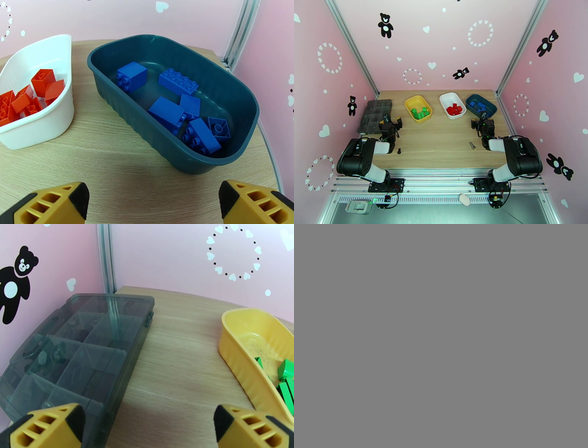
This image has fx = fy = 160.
- end effector tip to the organizer tray at (81,353) distance: 5.4 in.
